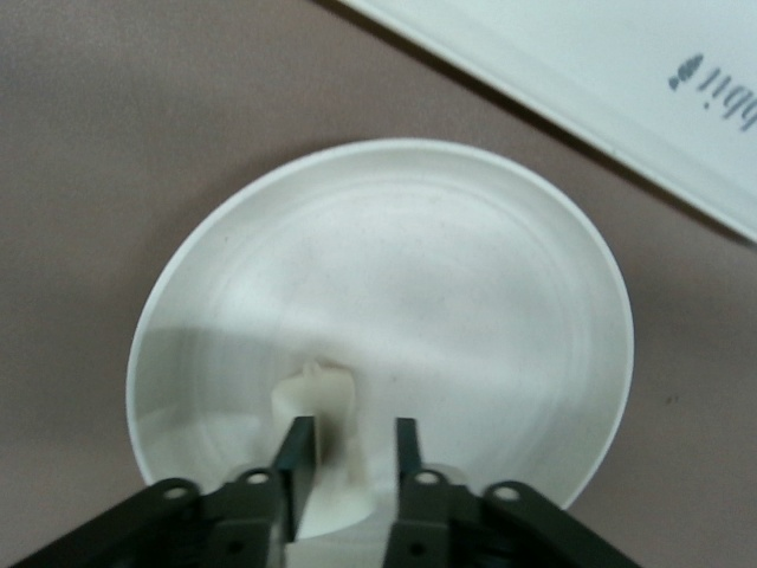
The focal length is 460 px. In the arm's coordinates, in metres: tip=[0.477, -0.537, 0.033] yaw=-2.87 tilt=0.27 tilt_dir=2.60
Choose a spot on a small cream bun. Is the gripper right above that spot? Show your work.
Small cream bun: pixel (321, 402)
Where the gripper would land: (351, 453)
Offset right in the image ≈ -0.010 m
Offset up in the image ≈ 0.017 m
Image right, in the arm's axes = (cos(yaw), sin(yaw)) = (cos(-2.87), sin(-2.87)) = (-0.963, -0.268)
Image up, in the arm's axes = (-sin(yaw), cos(yaw)) = (0.268, -0.963)
Move = offset right * image right + offset up * image up = -0.010 * (-0.963, -0.268) + 0.017 * (0.268, -0.963) = (0.014, -0.014) m
New position = tip + move = (0.477, -0.537) + (0.014, -0.014) = (0.491, -0.551) m
Length of the move = sqrt(0.014^2 + (-0.014)^2) = 0.01980 m
Lined up (within 0.02 m)? 0.01980 < 0.02, so yes
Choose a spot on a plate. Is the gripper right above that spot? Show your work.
Plate: pixel (474, 297)
Where the gripper would land: (351, 453)
Offset right in the image ≈ 0.054 m
Offset up in the image ≈ 0.050 m
Image right, in the arm's axes = (cos(yaw), sin(yaw)) = (cos(-2.87), sin(-2.87)) = (-0.963, -0.268)
Image up, in the arm's axes = (-sin(yaw), cos(yaw)) = (0.268, -0.963)
Move = offset right * image right + offset up * image up = 0.054 * (-0.963, -0.268) + 0.050 * (0.268, -0.963) = (-0.039, -0.063) m
New position = tip + move = (0.477, -0.537) + (-0.039, -0.063) = (0.438, -0.600) m
Length of the move = sqrt((-0.039)^2 + (-0.063)^2) = 0.074 m
Lined up (within 0.02 m)? 0.074 >= 0.02, so no
